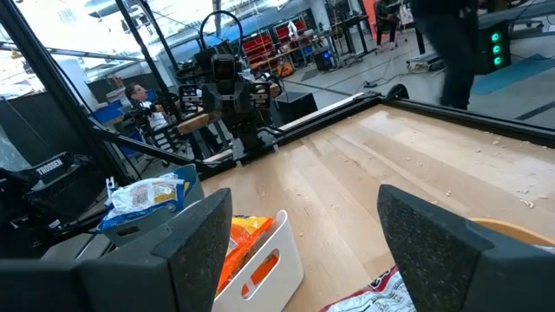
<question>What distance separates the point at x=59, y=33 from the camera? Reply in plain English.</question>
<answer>Seen from the camera, the point at x=59, y=33 lies at a depth of 363 centimetres.</answer>
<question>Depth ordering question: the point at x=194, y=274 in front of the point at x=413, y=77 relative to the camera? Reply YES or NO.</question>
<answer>YES</answer>
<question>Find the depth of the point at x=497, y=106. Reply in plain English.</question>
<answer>The point at x=497, y=106 appears at a camera distance of 232 centimetres.</answer>
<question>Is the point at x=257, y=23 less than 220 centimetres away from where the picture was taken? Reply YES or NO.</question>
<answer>NO</answer>
